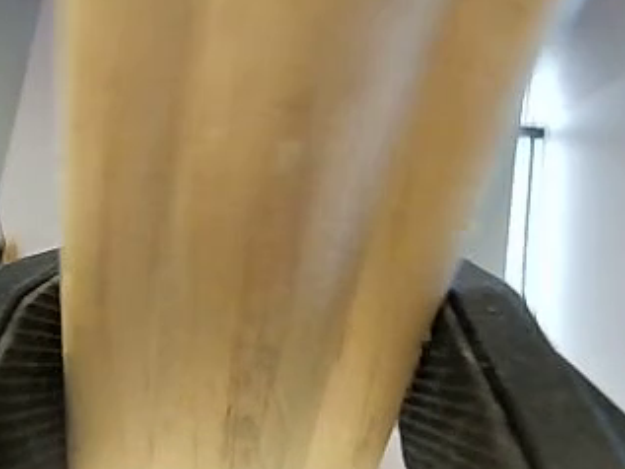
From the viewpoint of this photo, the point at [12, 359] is 6.1 centimeters away.
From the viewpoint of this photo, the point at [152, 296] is 6.6 centimeters away.
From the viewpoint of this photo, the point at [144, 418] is 7.3 centimeters away.
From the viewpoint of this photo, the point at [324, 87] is 6.1 centimeters away.
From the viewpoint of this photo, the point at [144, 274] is 6.4 centimeters away.
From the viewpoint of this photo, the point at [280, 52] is 6.0 centimeters away.
